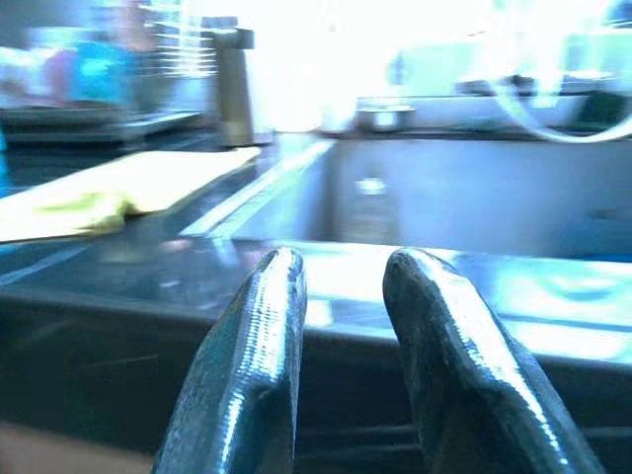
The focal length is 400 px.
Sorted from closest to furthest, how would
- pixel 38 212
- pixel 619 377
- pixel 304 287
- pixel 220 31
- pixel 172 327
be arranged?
1. pixel 304 287
2. pixel 619 377
3. pixel 172 327
4. pixel 38 212
5. pixel 220 31

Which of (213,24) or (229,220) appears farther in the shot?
(213,24)

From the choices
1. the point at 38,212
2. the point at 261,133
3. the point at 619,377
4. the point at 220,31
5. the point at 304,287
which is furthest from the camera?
the point at 261,133

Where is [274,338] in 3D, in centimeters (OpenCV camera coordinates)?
(-0.7, 1.6, 6.3)

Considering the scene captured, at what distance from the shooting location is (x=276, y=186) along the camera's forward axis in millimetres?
392

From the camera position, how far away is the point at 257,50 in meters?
0.528

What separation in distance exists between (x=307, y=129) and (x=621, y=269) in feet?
1.747

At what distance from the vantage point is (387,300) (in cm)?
10.1

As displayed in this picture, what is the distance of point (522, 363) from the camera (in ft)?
0.190

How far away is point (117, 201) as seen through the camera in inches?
10.24

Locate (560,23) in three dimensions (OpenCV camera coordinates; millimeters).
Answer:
(328, -291, 531)

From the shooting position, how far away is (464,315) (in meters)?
0.065

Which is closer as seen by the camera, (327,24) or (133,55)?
(133,55)

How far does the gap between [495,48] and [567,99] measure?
0.421 ft

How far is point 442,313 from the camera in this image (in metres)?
0.067

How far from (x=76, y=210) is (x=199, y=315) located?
16.5cm

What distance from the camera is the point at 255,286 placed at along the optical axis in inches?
2.92

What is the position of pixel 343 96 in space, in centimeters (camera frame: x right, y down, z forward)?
(3.6, -21.6, 60.5)

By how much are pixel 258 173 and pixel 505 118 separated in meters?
0.365

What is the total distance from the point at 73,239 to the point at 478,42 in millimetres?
571

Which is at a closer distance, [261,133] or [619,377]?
[619,377]

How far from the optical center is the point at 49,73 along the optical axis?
1.738ft

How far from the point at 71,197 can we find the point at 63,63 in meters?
0.358
